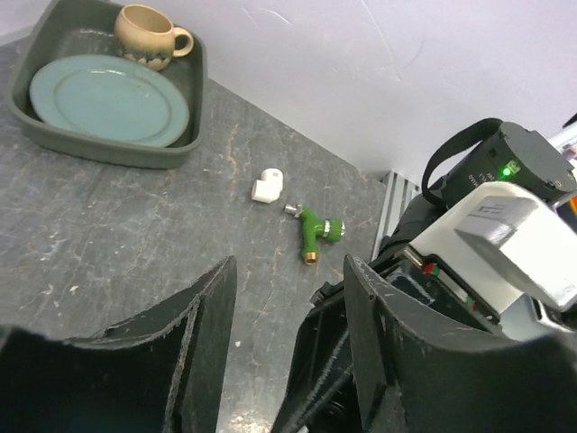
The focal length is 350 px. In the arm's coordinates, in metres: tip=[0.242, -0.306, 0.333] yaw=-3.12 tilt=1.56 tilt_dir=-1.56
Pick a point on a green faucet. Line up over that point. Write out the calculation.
Green faucet: pixel (315, 231)
Spot straight below the gripper: (182, 408)
Gap right in the picture: about 0.162 m
Gap up in the picture: about 0.269 m
Picture right, in the arm's axes = (cos(yaw), sin(yaw)) = (cos(-3.12), sin(-3.12)) = (-1.000, -0.022)
Picture up, in the arm's axes = (-sin(yaw), cos(yaw)) = (0.022, -1.000)
Move = gap right * picture right + gap up * picture up = 0.162 * (-1.000, -0.022) + 0.269 * (0.022, -1.000) = (-0.156, -0.273) m
Goal = tip + move = (0.242, -0.306) + (-0.156, -0.273) = (0.086, -0.579) m
Distance to move = sqrt((-0.156)^2 + (-0.273)^2) = 0.314 m
Lined up to begin with (within 0.02 m)? 0.314 >= 0.02, so no
